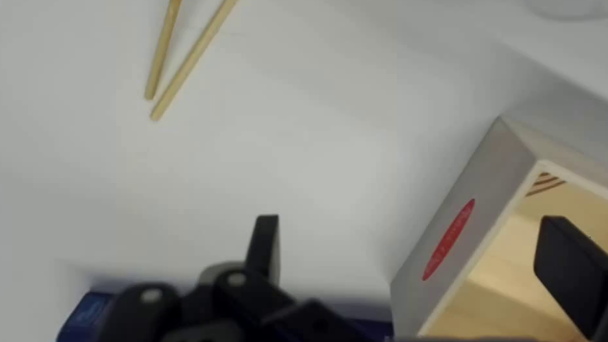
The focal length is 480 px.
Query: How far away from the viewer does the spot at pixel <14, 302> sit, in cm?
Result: 34.5
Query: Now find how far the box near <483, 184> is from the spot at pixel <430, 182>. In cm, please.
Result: 4.0
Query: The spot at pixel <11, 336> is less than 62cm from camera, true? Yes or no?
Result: yes
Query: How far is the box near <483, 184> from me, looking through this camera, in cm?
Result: 24.2
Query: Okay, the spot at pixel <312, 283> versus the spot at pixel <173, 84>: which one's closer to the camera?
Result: spot at pixel <173, 84>
